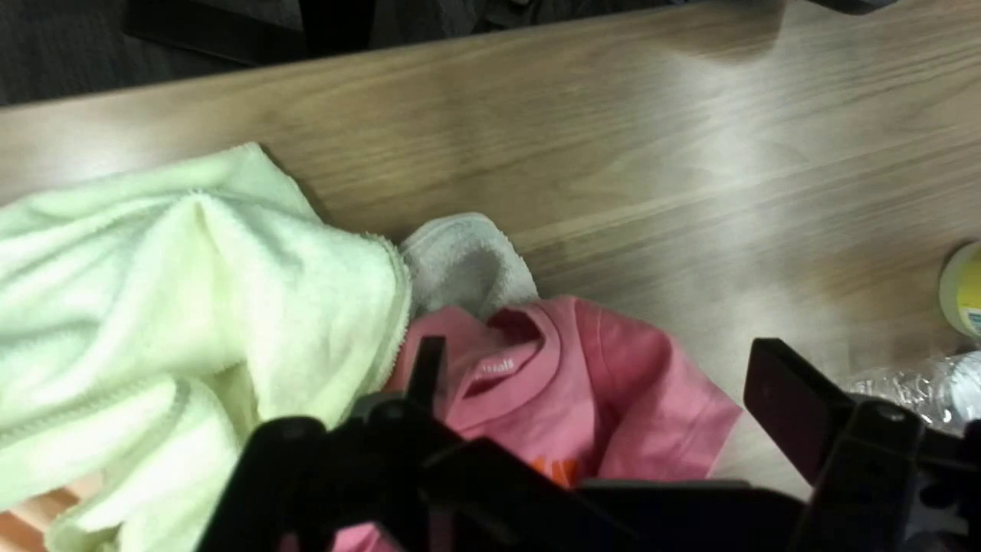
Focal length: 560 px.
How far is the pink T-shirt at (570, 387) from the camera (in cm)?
23.6
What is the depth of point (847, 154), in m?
0.364
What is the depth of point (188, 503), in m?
0.213
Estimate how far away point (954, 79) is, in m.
0.380
